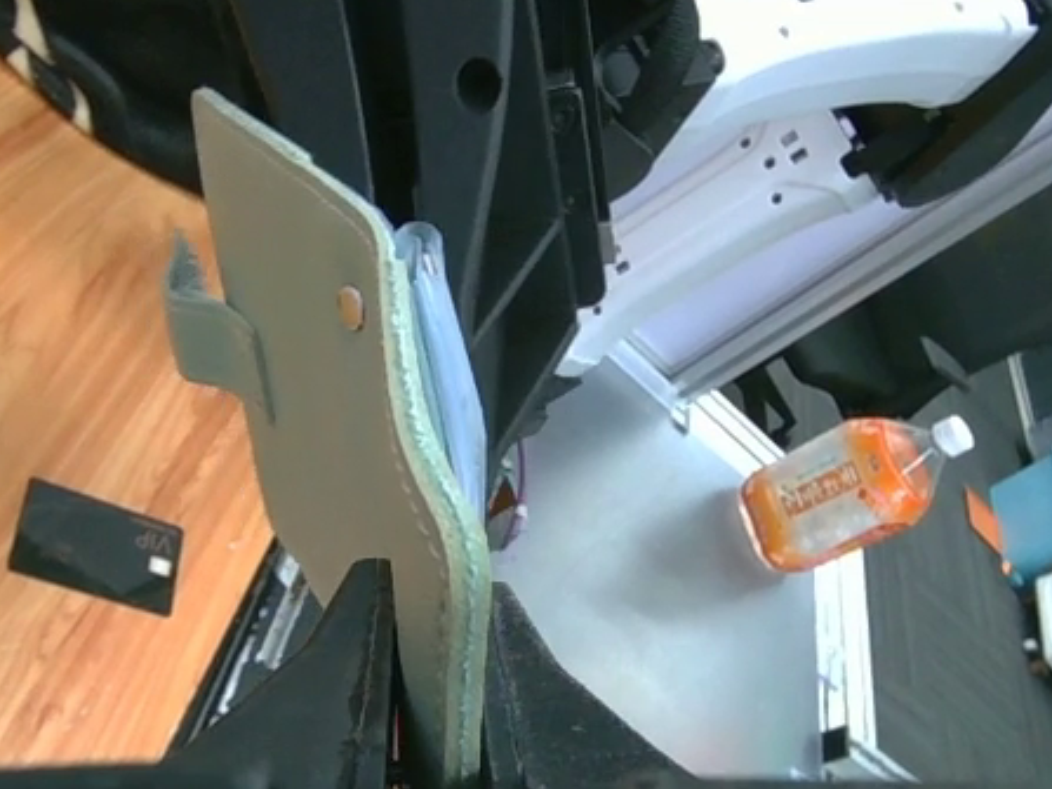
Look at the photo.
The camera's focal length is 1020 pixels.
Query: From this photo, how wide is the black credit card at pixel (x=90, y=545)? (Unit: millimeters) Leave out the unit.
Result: 47
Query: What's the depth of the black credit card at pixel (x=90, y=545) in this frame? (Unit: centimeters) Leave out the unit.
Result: 51.2
